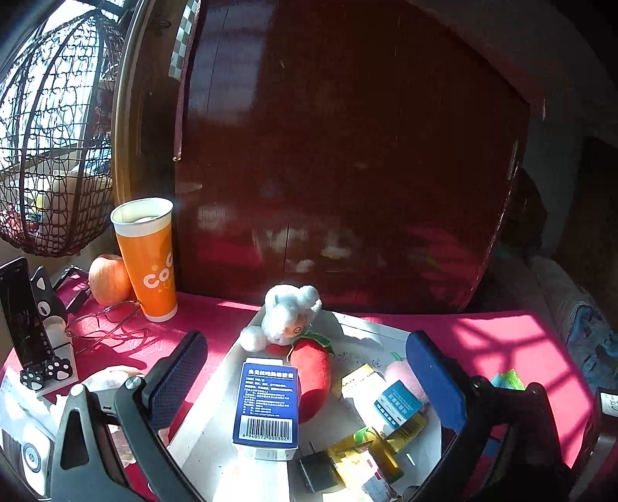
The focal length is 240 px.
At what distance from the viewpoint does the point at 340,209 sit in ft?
1.029

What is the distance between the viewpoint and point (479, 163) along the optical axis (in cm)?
27.4

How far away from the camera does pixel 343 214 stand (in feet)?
1.041

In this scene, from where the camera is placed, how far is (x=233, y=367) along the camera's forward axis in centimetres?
25.4

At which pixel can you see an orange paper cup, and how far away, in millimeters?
[148,255], 243 millimeters

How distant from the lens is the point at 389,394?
0.173 meters

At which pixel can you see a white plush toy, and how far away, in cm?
(286, 315), 24.7 cm

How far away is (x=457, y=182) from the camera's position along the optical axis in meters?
0.291

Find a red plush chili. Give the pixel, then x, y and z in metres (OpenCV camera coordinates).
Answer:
(313,375), at (0.007, 0.128, 0.244)

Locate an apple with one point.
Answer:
[108, 280]

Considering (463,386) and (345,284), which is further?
(345,284)

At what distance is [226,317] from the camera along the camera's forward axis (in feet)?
1.133

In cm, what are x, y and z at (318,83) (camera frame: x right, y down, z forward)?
(1.5, -21.4, 22.9)

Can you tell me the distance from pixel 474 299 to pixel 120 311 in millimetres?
728

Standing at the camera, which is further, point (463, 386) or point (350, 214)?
point (350, 214)

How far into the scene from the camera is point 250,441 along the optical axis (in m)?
0.133

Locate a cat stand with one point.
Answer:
(23, 317)

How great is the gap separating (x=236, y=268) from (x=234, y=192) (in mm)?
118

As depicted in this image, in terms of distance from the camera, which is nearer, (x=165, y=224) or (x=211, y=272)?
(x=165, y=224)

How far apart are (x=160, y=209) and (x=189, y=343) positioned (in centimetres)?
24.4

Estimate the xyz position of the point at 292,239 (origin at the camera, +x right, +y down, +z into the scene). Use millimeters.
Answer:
(-21, -30, 334)

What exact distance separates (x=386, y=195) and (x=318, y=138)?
0.119 meters

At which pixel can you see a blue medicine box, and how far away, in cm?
(269,402), 16.6 cm
